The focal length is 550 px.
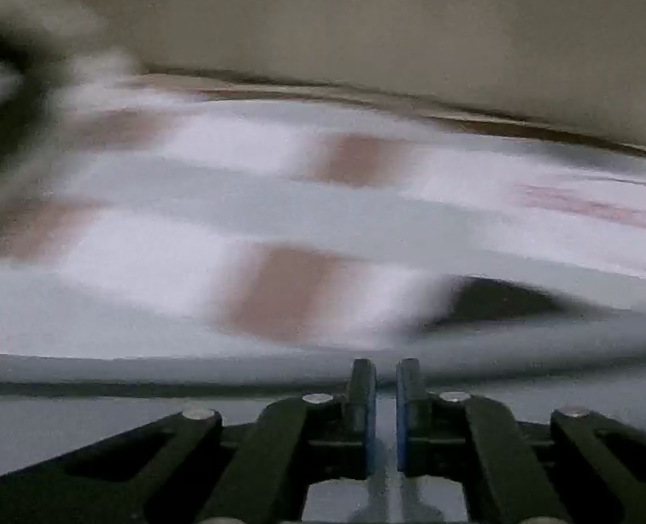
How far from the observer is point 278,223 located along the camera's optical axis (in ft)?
1.15

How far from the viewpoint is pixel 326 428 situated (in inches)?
4.03

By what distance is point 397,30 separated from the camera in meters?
0.41

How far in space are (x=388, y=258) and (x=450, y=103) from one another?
184 millimetres

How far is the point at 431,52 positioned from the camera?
16.13 inches

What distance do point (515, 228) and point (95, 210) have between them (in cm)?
29.3

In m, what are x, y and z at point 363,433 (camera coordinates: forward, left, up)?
(0.101, -0.007, -0.032)

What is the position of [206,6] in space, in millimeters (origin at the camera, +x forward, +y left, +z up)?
(461, 112, 233)

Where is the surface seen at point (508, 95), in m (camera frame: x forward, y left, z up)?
(0.406, -0.145, 0.133)

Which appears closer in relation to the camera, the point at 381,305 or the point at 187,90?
the point at 381,305

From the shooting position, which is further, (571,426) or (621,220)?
(621,220)

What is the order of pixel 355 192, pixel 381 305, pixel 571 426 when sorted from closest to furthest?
pixel 571 426
pixel 381 305
pixel 355 192

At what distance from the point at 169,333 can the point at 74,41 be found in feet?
0.85

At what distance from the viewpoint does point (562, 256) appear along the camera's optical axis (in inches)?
12.25

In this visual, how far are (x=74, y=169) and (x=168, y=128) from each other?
0.293 ft

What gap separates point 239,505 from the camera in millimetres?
68

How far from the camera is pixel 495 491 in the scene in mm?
68

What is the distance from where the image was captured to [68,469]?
2.94 inches

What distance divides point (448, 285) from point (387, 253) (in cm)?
4.3

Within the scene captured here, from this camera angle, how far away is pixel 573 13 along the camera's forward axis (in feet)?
1.11

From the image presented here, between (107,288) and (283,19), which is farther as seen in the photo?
(283,19)

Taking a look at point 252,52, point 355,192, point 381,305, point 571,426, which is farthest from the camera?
point 252,52

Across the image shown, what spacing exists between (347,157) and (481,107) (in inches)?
4.88
